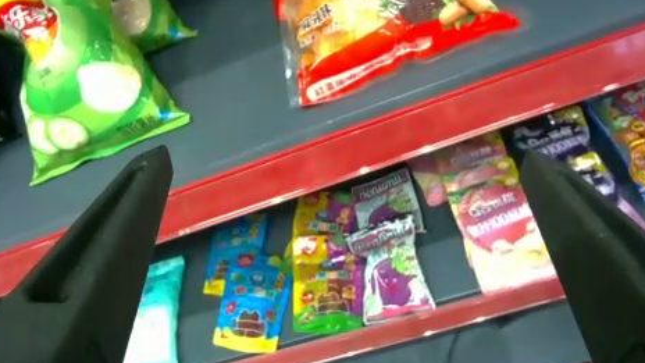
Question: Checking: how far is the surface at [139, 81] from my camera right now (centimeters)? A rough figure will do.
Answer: Approximately 39 cm.

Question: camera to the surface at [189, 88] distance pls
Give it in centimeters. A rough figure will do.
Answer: I'd estimate 44 cm.

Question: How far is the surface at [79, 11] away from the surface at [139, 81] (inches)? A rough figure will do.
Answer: I get 3 in.

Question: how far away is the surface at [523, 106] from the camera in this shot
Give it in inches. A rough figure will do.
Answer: 13 in or so.

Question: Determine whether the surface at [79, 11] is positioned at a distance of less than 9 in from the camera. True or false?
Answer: false

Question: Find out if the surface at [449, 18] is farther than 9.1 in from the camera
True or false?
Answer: true

